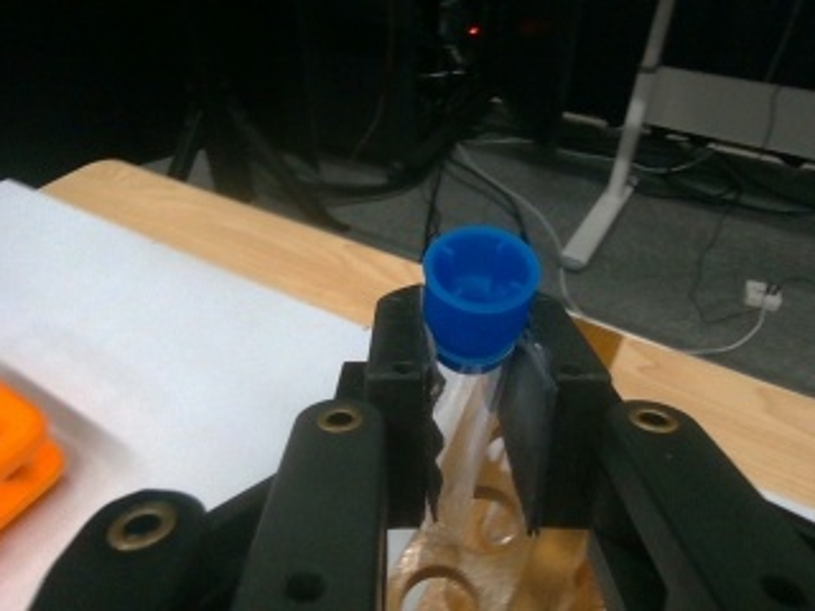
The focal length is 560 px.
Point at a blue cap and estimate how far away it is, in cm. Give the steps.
Pixel: (482, 273)
Endpoints: (481, 227), (481, 370)
Span in pixels = 370 − 227 = 143 px
Physical span ≈ 2.1 cm
Distance from the camera = focal length × physical span ÷ span in pixels = 560 × 2.1 ÷ 143 = 8.2 cm
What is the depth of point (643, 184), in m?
1.70
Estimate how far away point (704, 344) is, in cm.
120.7
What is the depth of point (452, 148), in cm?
185.1
